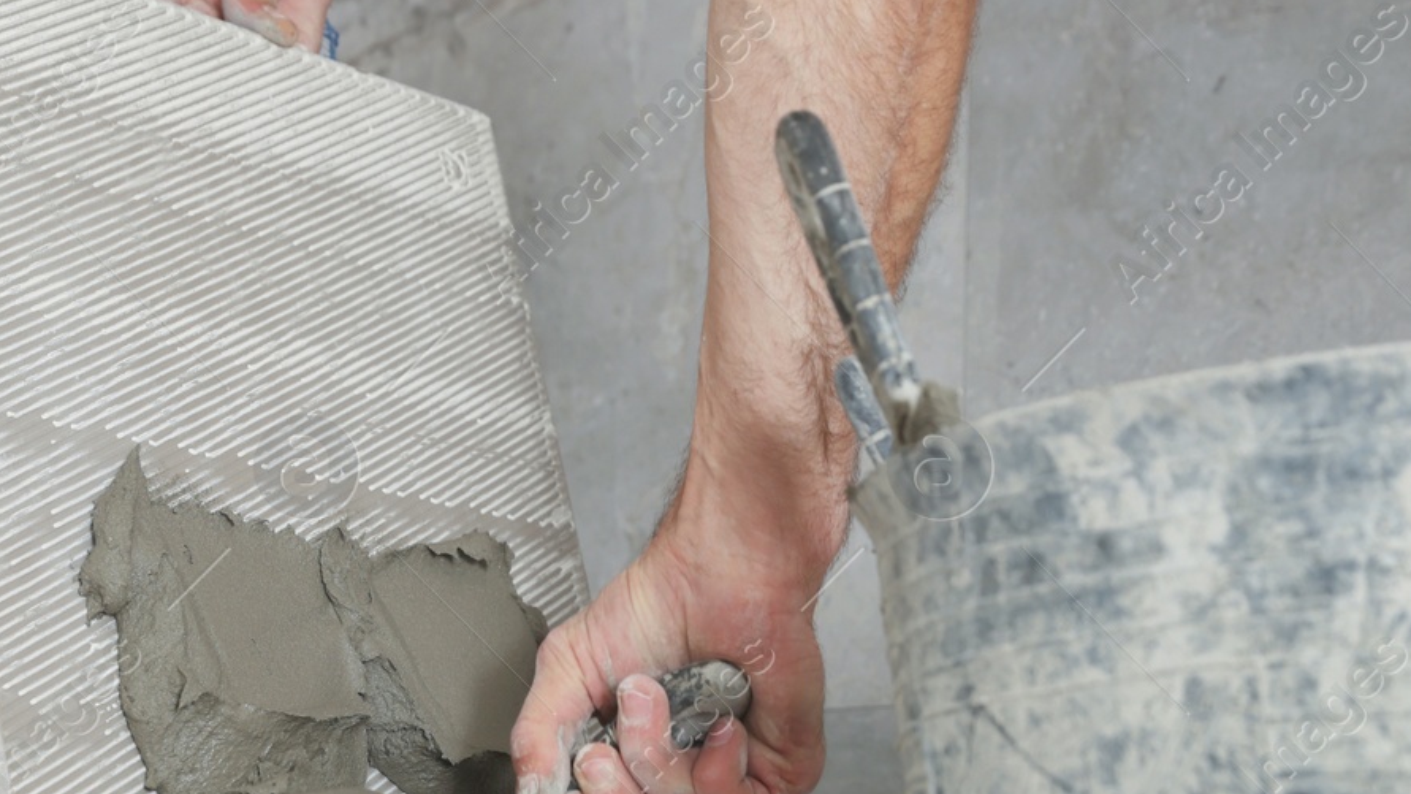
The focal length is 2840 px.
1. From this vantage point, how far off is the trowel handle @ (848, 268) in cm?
106 centimetres, roughly.
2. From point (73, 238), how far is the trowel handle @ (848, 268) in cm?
46 centimetres
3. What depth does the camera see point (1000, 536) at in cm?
The depth is 105 centimetres.
